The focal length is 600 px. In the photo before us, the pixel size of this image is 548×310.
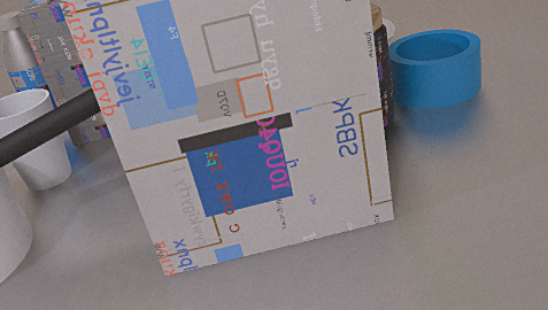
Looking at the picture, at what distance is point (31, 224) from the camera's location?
0.579 metres

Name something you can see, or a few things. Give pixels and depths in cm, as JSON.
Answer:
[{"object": "cup", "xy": [44, 159], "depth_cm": 62.0}]

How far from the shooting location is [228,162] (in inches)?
16.84

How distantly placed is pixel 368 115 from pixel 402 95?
22.4 cm

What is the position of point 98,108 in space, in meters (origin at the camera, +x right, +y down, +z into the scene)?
(-0.158, -0.042, 0.539)

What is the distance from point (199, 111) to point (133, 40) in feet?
0.206

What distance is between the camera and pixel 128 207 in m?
0.571

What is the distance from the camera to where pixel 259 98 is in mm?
408

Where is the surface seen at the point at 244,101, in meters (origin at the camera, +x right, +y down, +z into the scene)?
(-0.020, -0.036, 0.408)

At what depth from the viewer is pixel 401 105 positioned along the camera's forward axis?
0.643 m

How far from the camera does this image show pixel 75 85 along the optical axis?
68.5 cm

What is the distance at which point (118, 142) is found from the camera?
40.9 centimetres

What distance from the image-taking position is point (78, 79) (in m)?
0.683
